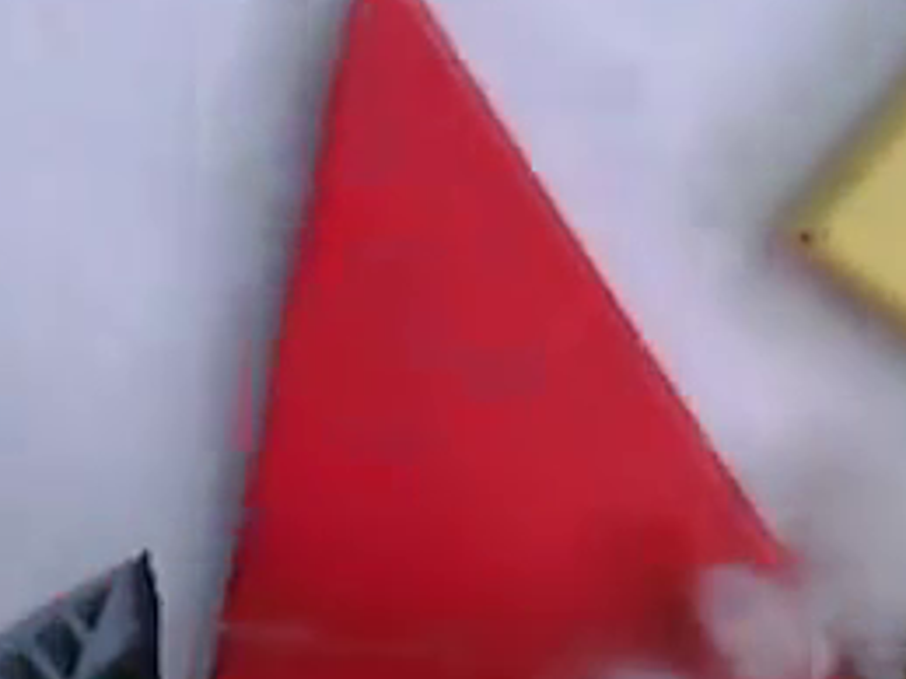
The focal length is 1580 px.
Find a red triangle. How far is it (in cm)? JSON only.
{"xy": [480, 617], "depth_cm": 11.8}
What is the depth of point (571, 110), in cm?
11.7
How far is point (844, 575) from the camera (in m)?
0.119
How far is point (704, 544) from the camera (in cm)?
11.5
